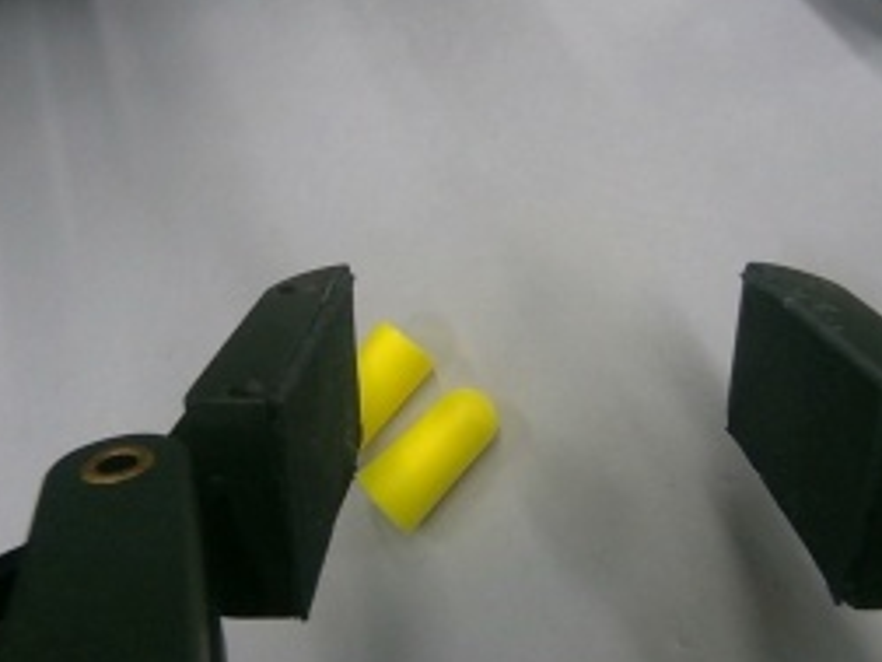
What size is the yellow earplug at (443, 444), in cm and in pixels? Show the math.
Real size ≈ 2.4 cm
Endpoints: (382, 507), (488, 400)
Apparent size = √((488 − 382)² + (507 − 400)²) = 151 px
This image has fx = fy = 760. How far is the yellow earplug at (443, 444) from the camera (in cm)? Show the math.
Depth = focal length × real size / apparent size = 760 × 2.4 / 151 = 12.1 cm
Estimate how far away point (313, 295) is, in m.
0.094
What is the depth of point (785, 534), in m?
0.111
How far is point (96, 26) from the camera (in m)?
0.208
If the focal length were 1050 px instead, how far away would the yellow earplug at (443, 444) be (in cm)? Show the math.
Depth = focal length × real size / apparent size = 1050 × 2.4 / 151 = 16.7 cm
